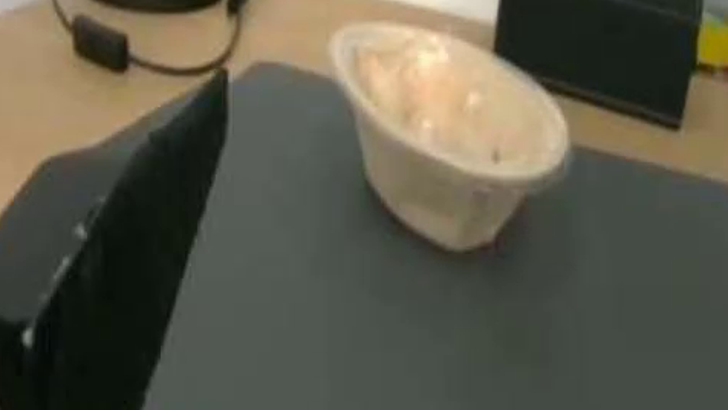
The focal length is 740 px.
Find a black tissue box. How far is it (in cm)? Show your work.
Location: (600, 40)
Edge pixels: (499, 6), (694, 58)
Size in the image = √((694 - 499)² + (58 - 6)²) = 202 px
Physical size ≈ 19.4 cm
Distance = focal length · physical size / size in the image = 740 · 19.4 / 202 = 71.1 cm
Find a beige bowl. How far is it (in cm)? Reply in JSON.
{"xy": [432, 152], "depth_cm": 43.2}
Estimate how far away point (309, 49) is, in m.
0.759
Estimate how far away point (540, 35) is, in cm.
75.3
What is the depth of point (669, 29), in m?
0.713
